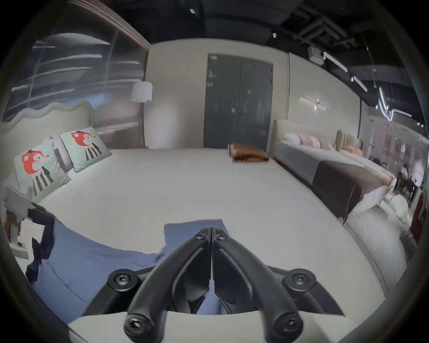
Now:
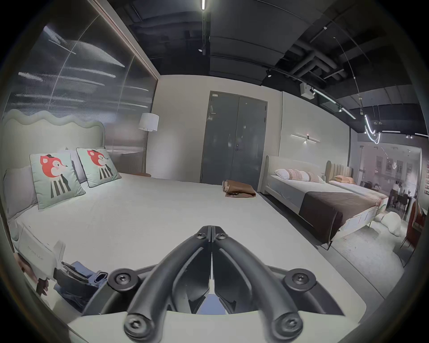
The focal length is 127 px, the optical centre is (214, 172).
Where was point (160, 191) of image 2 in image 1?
[152, 163]
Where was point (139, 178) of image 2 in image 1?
[133, 152]
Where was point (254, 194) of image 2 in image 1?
[266, 158]
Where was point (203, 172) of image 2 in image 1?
[206, 138]
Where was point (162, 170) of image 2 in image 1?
[162, 140]
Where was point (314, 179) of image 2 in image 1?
[325, 147]
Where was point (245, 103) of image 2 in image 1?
[248, 64]
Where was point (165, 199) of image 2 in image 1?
[156, 171]
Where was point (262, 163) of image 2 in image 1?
[270, 127]
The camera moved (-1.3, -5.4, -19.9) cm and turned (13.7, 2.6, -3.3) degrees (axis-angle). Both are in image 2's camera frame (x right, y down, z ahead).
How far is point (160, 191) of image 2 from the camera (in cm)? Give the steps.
In image 1: (152, 163)
Lens distortion: too large to triangulate
Depth by eye ~ 94.9 cm
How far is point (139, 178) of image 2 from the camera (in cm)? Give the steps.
In image 1: (133, 152)
Lens distortion: too large to triangulate
Depth by eye ~ 121.4 cm
